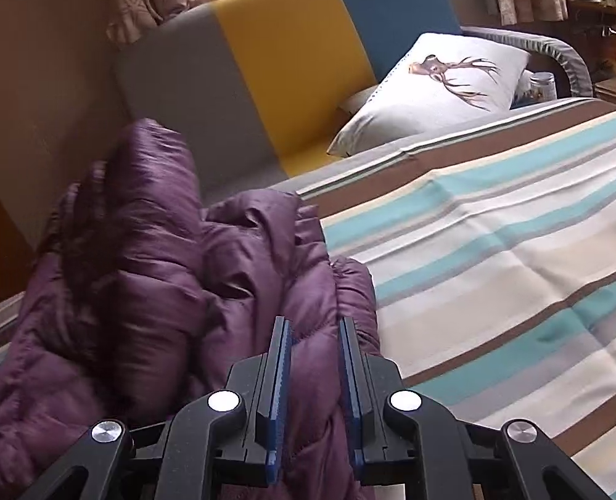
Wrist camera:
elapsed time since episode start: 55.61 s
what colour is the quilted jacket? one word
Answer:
Purple
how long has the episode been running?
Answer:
It has been running for 55.61 s.
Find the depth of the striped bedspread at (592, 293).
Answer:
21.5 centimeters.
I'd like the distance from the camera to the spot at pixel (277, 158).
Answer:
115.1 centimeters.
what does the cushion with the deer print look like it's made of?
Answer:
It looks like soft woven fabric with some kind of stuffing.
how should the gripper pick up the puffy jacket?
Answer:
pinch a fold and lift slowly
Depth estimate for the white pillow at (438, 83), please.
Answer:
74.3 centimeters.
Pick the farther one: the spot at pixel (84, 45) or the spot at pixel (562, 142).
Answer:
The spot at pixel (84, 45).
